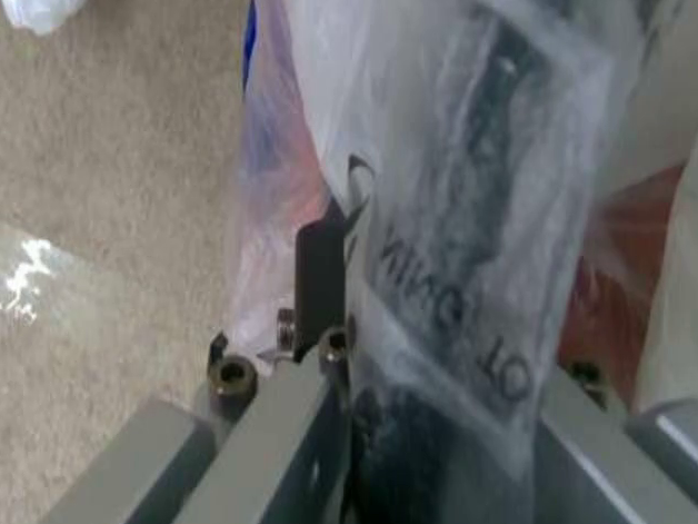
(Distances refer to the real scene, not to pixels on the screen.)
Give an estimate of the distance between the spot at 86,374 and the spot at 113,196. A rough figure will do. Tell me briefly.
Best guess: 3 inches.
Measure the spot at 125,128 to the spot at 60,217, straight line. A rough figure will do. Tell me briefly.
2 inches or so.
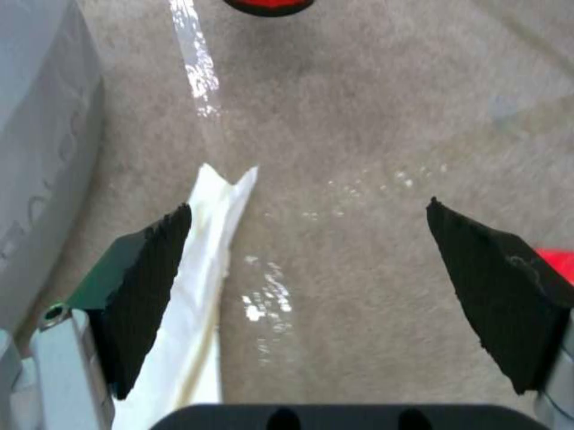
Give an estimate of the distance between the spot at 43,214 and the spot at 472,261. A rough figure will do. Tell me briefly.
Best guess: 12 inches.
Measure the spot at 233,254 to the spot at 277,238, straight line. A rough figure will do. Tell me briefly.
2 inches or so.
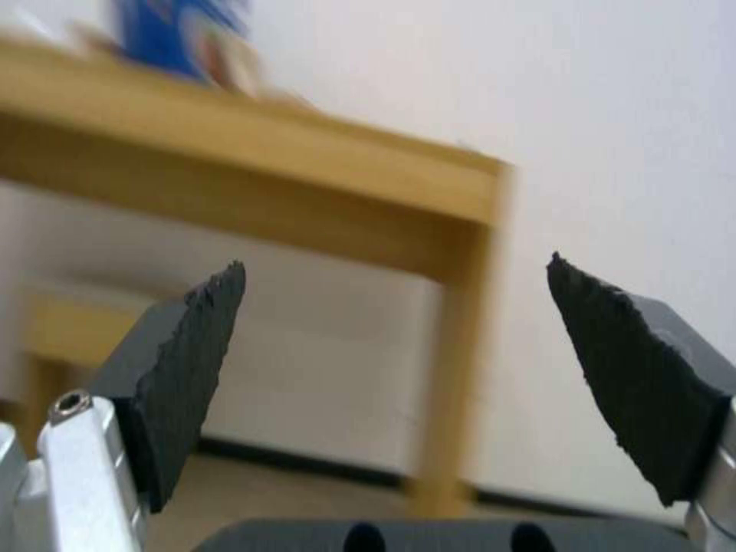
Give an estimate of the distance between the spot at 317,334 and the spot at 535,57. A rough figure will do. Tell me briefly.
Best guess: 39 inches.
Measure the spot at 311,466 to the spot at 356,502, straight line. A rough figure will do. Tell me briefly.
7 inches or so.
